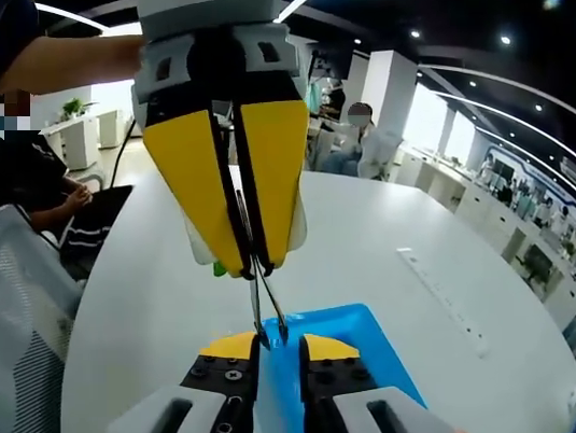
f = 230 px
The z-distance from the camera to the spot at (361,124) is 2.13 m.
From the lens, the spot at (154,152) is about 0.06 m away.
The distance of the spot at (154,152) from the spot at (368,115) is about 2.44 m.
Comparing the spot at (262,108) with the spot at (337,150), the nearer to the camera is the spot at (262,108).
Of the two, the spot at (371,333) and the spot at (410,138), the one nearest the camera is the spot at (371,333).
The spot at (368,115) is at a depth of 2.09 m.
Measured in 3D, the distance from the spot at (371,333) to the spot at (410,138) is 4.94 m.
